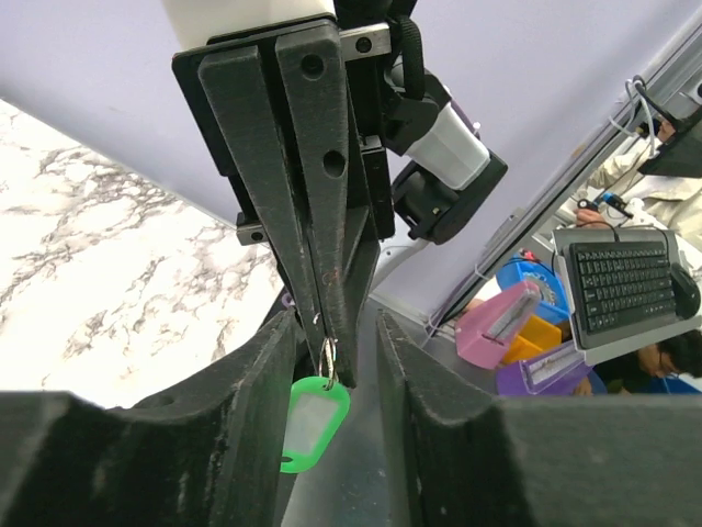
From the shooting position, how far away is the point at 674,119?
437mm

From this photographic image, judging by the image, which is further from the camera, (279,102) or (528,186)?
(528,186)

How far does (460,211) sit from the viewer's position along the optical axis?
0.502 m

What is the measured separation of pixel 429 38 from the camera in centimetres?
62.9

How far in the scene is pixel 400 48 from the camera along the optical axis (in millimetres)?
251

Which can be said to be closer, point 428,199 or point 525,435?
point 525,435

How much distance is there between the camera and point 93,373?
56.6 centimetres

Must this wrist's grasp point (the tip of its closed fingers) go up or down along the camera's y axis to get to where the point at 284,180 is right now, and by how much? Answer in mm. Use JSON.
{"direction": "up", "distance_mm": 51}

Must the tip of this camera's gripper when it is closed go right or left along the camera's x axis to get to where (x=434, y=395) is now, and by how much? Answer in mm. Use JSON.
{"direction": "right", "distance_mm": 21}

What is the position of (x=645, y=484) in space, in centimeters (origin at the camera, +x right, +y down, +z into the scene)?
(2.1, 1.5, 3.0)

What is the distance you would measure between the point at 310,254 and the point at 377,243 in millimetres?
58

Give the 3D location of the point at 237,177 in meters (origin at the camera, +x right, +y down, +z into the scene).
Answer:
(-0.051, -0.040, 0.190)

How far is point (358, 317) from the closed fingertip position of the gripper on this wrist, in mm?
31

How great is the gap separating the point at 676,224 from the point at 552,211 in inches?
30.75

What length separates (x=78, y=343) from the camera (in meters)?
0.583

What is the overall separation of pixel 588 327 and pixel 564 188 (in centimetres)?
23.9

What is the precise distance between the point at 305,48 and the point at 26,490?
0.140m

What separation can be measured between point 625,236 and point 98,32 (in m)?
0.972

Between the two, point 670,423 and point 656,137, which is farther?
point 656,137

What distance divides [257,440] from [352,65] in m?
0.144

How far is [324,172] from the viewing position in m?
0.155

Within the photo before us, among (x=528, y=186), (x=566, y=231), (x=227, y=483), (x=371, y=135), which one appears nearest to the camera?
(x=227, y=483)

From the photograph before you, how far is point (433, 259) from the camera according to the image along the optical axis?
0.856m

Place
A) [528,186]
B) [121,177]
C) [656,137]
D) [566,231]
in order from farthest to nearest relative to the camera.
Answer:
1. [121,177]
2. [528,186]
3. [566,231]
4. [656,137]

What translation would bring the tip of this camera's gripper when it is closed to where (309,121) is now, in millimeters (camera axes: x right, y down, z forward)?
(-9, -70, 1)

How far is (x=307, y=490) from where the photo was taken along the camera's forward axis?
23.19 inches

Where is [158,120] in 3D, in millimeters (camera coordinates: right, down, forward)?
(-378, -287, 825)
